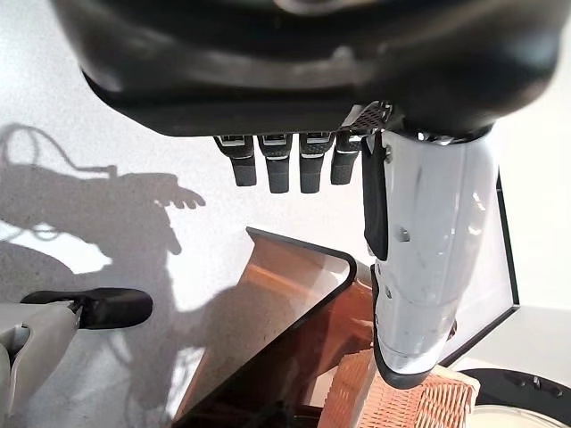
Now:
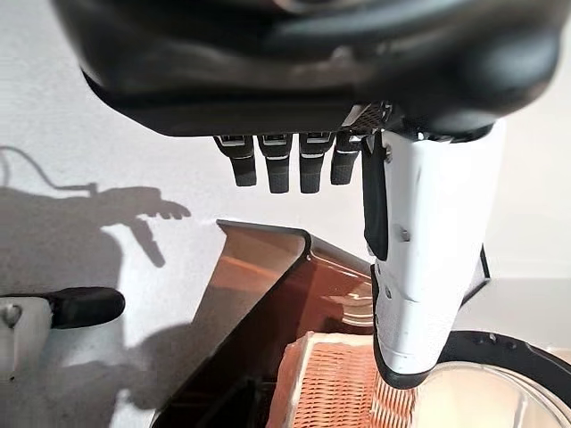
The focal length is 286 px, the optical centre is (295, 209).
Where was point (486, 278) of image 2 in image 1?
[515, 305]
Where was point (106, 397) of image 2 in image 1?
[127, 402]
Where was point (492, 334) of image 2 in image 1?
[535, 378]
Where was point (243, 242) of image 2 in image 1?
[270, 252]
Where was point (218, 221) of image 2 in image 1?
[247, 228]
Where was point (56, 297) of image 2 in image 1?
[87, 297]
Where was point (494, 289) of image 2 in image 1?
[523, 317]
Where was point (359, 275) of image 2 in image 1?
hidden
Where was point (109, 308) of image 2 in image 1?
[137, 312]
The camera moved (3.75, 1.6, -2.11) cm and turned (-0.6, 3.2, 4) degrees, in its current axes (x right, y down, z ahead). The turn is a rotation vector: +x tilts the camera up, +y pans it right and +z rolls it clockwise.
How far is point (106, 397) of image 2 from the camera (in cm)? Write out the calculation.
In image 1: (127, 402)
Lens distortion: small
Without the rotation = (127, 402) rotated by (0.6, -3.2, -4) degrees = (121, 416)
Shift in y = 416 - 397 = 19 px
Pixels from centre = 416 - 209 = 207 px
Depth = (focal length × move down - pixels from centre × move ahead) / shift = (286 × 1.6 - 207 × (-2.11)) / 19 = (457.6 - (-436.77)) / 19 = 894.37 / 19 = 47.1 cm
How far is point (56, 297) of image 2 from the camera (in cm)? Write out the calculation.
In image 1: (87, 297)
Lens distortion: small
Without the rotation = (87, 297) rotated by (0.6, -3.2, -4) degrees = (69, 313)
Shift in y = 313 - 297 = 16 px
Pixels from centre = 313 - 209 = 104 px
Depth = (focal length × move down - pixels from centre × move ahead) / shift = (286 × 1.6 - 104 × (-2.11)) / 16 = (457.6 - (-219.44)) / 16 = 677.04 / 16 = 42.3 cm
